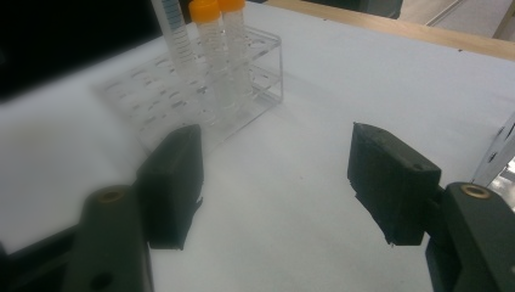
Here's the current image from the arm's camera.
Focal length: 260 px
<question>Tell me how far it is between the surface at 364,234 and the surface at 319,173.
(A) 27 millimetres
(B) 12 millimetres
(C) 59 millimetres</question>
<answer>C</answer>
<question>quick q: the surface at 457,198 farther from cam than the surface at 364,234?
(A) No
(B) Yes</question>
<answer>A</answer>
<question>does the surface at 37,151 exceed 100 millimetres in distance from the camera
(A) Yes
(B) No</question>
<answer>A</answer>
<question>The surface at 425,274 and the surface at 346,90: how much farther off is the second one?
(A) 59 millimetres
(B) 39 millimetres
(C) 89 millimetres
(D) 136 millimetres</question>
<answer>D</answer>
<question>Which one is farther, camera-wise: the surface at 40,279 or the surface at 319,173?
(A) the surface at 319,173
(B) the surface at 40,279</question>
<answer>A</answer>
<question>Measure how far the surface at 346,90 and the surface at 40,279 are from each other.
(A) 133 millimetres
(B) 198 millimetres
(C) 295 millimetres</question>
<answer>C</answer>
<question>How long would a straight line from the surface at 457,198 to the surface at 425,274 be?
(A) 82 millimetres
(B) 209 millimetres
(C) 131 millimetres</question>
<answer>C</answer>
